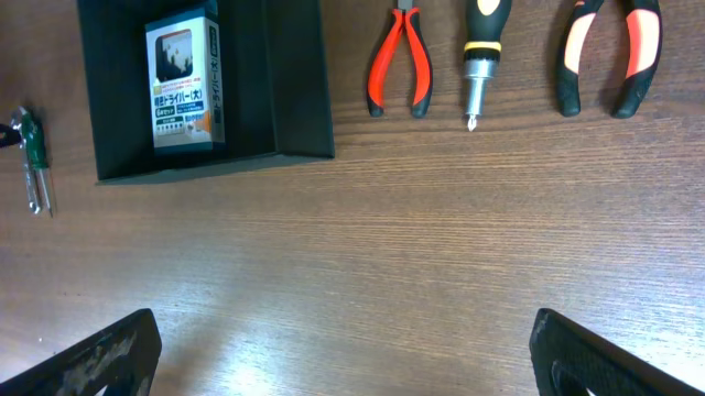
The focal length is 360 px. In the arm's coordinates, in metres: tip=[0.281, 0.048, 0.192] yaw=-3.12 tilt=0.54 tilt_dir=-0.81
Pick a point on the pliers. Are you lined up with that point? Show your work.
Pliers: at (410, 21)
Going straight down, the gripper lands at: (445, 232)
Gap right in the picture ≈ -0.027 m
Gap up in the picture ≈ 0.162 m
Picture right, in the arm's axes = (cos(yaw), sin(yaw)) = (cos(-3.12), sin(-3.12)) = (-1.000, -0.022)
Picture up, in the arm's axes = (-sin(yaw), cos(yaw)) = (0.022, -1.000)
Move = gap right × picture right + gap up × picture up = -0.027 × (-1.000, -0.022) + 0.162 × (0.022, -1.000) = (0.031, -0.161) m
Target = tip + move = (0.281, 0.048) + (0.031, -0.161) = (0.312, -0.113) m
Distance to move = √(0.031² + (-0.161)²) = 0.164 m
Lined up (within 0.02 m)? 0.164 ≥ 0.02, so no
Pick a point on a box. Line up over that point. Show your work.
Box: at (184, 88)
Going straight down, the gripper lands at: (445, 232)
Gap right in the picture ≈ -0.242 m
Gap up in the picture ≈ 0.127 m
Picture right, in the arm's axes = (cos(yaw), sin(yaw)) = (cos(-3.12), sin(-3.12)) = (-1.000, -0.022)
Picture up, in the arm's axes = (-sin(yaw), cos(yaw)) = (0.022, -1.000)
Move = gap right × picture right + gap up × picture up = -0.242 × (-1.000, -0.022) + 0.127 × (0.022, -1.000) = (0.245, -0.122) m
Target = tip + move = (0.281, 0.048) + (0.245, -0.122) = (0.526, -0.074) m
Distance to move = √(0.245² + (-0.122)²) = 0.274 m
Lined up before moving (within 0.02 m)? 0.274 ≥ 0.02, so no
